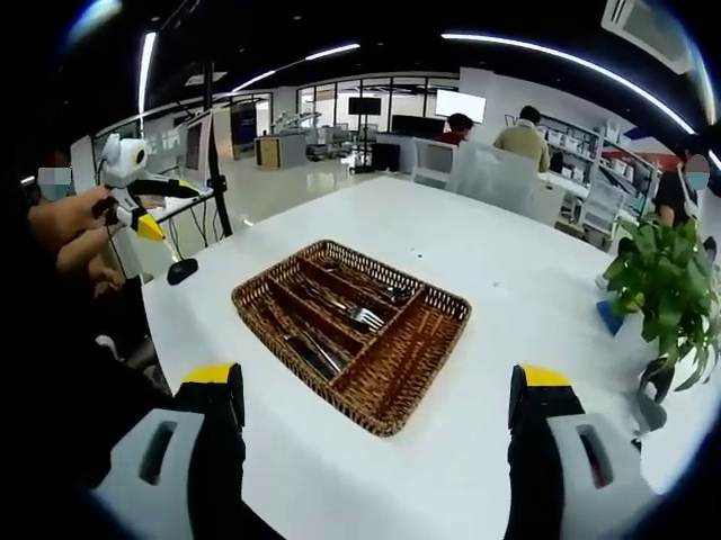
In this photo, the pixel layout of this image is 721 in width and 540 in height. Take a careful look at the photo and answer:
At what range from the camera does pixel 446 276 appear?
0.516 meters

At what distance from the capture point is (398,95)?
4.899 metres

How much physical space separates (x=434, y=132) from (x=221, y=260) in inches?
200.05

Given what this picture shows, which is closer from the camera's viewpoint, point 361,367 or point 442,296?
point 361,367

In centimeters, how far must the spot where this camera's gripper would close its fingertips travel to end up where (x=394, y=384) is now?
20.8

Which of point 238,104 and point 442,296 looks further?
point 238,104

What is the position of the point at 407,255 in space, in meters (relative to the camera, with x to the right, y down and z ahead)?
(0.080, -0.014, 0.579)

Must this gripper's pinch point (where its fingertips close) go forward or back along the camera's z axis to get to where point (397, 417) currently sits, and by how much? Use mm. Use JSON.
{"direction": "forward", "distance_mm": 128}

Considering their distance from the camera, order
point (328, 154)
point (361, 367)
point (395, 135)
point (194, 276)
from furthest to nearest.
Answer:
1. point (328, 154)
2. point (395, 135)
3. point (194, 276)
4. point (361, 367)

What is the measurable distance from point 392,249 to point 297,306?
0.301 m

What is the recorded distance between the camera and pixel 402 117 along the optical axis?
4537 mm

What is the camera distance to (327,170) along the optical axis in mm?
4562

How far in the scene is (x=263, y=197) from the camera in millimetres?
3297

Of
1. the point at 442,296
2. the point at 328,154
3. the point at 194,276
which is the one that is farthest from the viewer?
the point at 328,154

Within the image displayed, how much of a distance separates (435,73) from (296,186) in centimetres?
440.5

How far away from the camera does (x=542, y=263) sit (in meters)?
0.578

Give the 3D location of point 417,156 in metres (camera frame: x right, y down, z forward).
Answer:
(0.420, -1.031, 2.155)

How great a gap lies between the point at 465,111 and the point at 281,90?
18.631 feet

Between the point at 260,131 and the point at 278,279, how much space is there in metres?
6.988

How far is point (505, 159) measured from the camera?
0.960 meters

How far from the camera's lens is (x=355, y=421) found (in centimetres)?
25.0

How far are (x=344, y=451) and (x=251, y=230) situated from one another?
0.660 meters

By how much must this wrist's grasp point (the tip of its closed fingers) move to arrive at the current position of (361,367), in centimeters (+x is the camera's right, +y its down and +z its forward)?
(-3.0, 9.2, 17.9)

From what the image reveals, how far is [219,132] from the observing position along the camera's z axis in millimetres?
4521

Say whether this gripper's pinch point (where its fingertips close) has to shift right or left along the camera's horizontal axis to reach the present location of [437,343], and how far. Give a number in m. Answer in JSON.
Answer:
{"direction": "right", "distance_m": 0.090}

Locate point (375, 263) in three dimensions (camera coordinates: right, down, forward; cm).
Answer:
(0.2, 0.5, 46.9)

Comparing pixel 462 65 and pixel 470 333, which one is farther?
pixel 462 65
